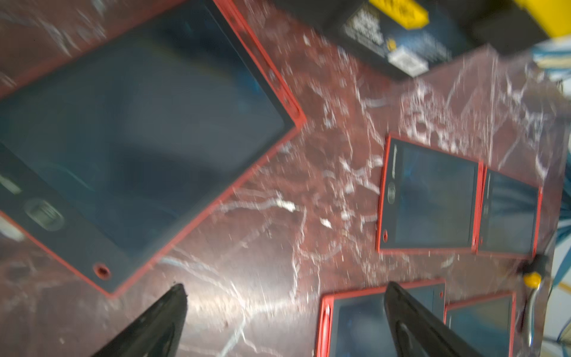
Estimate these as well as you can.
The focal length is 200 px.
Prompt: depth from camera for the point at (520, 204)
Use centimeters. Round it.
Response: Roughly 39 centimeters

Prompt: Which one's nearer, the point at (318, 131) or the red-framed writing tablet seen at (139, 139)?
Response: The red-framed writing tablet seen at (139, 139)

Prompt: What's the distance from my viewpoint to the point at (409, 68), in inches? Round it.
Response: Roughly 9 inches

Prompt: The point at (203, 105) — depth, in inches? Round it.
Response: Roughly 7 inches

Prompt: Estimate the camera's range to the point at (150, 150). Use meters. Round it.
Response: Roughly 0.16 meters

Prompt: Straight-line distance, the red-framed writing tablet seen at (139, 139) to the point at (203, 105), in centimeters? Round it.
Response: Roughly 6 centimeters

